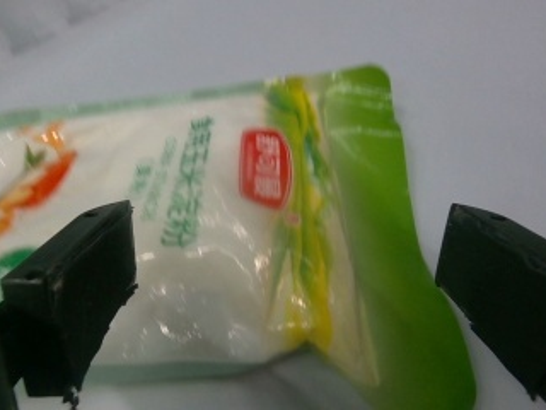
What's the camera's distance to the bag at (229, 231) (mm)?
115 mm
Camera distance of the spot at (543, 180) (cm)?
16.5 cm
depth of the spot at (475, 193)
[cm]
16.3 cm
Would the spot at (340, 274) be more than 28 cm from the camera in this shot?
no
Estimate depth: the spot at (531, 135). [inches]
7.1 in
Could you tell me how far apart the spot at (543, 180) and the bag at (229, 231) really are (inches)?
5.5 in
